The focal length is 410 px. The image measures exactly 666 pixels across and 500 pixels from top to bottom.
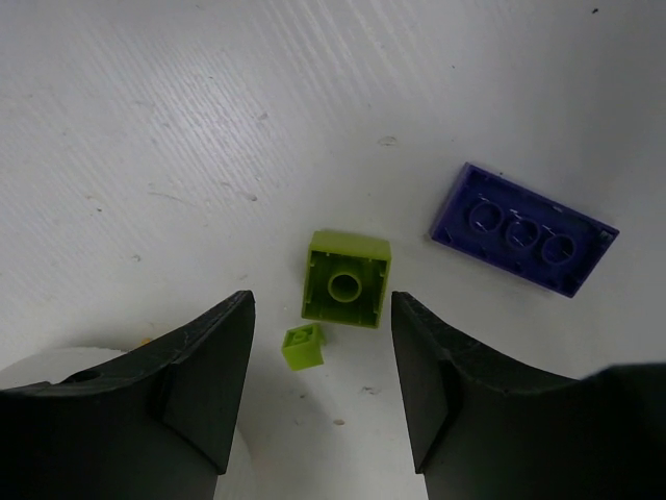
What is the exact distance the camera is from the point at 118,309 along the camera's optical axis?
19.7 cm

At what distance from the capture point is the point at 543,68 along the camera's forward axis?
5.69 inches

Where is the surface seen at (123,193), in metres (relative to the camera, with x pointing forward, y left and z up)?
(0.174, 0.092, 0.027)

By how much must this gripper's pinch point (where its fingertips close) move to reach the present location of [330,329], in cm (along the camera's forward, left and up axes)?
(4.3, -0.3, -1.8)

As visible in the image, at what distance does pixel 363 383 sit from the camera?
202 millimetres

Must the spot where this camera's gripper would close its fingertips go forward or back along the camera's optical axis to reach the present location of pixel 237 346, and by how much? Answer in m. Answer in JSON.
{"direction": "back", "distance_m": 0.022}

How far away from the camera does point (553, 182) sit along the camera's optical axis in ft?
0.522

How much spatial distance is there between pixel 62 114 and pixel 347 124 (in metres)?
0.115

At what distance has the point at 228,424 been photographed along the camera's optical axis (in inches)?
4.59

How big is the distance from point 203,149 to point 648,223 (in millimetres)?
182

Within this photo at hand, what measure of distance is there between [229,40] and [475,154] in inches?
4.01

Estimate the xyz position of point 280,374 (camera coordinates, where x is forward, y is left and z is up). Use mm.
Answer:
(204, 28, -59)

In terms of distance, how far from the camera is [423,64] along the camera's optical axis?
0.483 ft

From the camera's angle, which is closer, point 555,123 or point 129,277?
point 555,123

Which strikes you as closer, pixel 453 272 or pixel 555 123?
pixel 555 123

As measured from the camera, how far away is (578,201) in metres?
0.161

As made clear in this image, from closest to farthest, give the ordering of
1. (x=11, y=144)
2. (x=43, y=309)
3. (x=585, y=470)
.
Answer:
(x=585, y=470) < (x=11, y=144) < (x=43, y=309)

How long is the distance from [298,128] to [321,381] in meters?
0.121

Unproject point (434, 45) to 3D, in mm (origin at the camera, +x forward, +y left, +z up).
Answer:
(145, -35, 75)

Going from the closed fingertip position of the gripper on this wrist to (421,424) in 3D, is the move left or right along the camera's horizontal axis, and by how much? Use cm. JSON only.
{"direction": "right", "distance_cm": 2.7}

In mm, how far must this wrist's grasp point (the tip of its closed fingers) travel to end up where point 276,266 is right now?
40

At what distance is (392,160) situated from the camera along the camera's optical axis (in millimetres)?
161

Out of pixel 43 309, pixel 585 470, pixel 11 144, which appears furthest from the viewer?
pixel 43 309

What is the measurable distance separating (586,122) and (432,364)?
0.393ft

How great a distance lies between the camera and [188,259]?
0.184m

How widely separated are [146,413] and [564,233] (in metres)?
0.156
